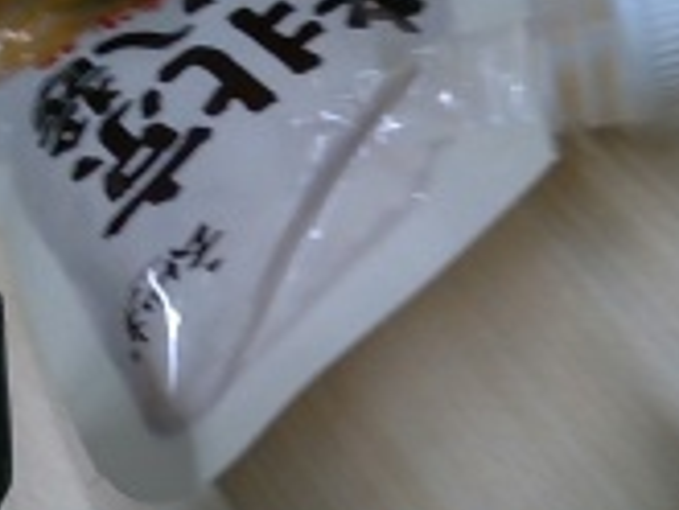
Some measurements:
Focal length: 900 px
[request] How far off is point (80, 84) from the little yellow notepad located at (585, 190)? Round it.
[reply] not in view
